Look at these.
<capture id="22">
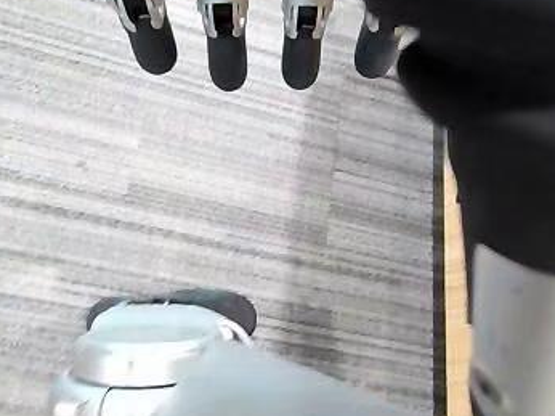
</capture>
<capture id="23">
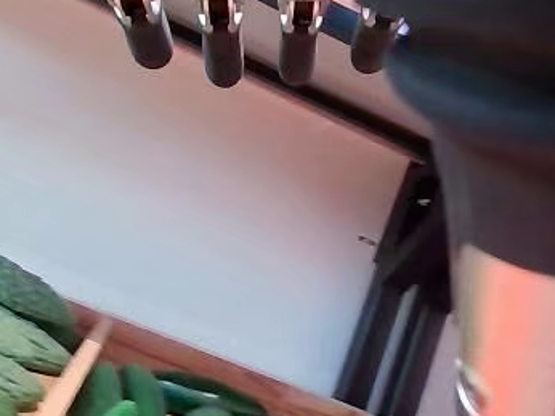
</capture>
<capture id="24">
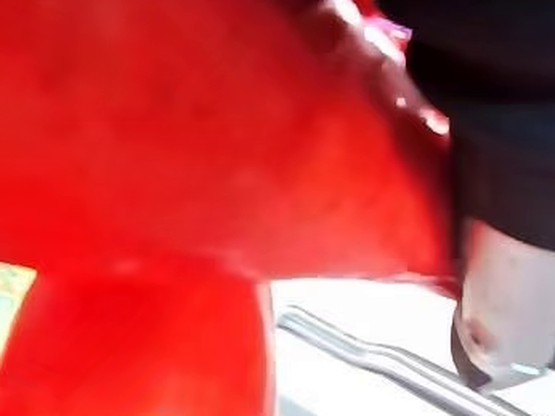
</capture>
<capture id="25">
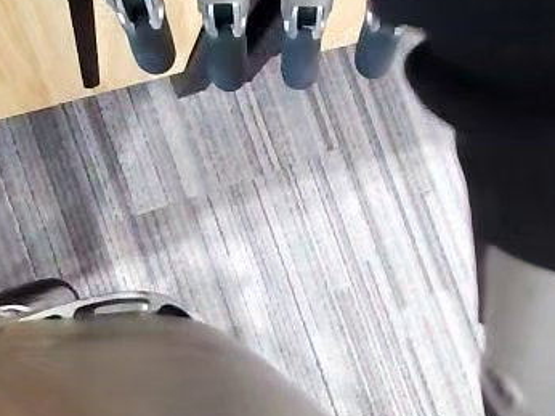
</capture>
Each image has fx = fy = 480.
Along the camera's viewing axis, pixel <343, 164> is 709 mm out.
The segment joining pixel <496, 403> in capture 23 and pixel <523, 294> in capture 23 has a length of 32 mm.
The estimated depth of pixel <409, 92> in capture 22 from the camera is 71 mm.
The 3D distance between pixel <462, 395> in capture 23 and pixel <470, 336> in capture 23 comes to 21 mm.
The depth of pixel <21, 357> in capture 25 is 135 mm.
